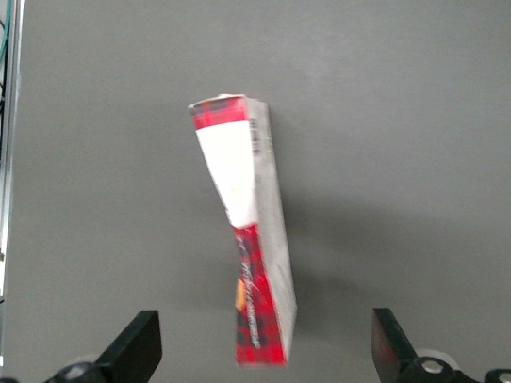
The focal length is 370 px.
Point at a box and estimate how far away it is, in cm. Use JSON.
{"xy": [248, 238], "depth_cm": 27.4}
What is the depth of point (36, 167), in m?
0.401
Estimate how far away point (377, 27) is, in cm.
33.2
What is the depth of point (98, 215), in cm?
40.2
